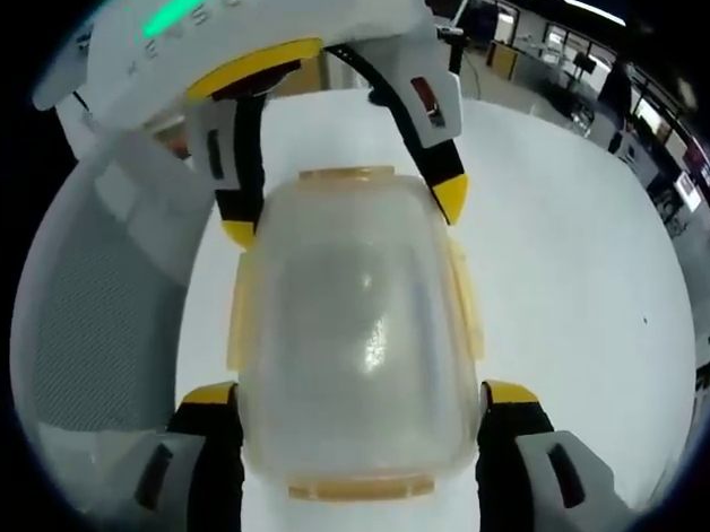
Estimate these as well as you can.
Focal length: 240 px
### From this vantage point, how far off is pixel 490,305?
A) 10.6 cm
B) 17.4 cm
B

### Estimate how far from the lens pixel 496,193 is.
A) 23.3 cm
B) 11.3 cm
A

### Looking at this photo, is pixel 555,306 or pixel 527,244 farther from where the picture was taken?
A) pixel 527,244
B) pixel 555,306
A

### Which of pixel 527,140 and pixel 485,329 is at the greater distance from the camera?
A) pixel 485,329
B) pixel 527,140
B

### If you measured straight from pixel 496,193 to pixel 490,305 with a ruler, what would you get?
A) 8.9 cm
B) 14.1 cm
B

### I want to know how far pixel 509,323 is from the camera.
A) 8.5 cm
B) 16.5 cm
C) 4.4 cm
B

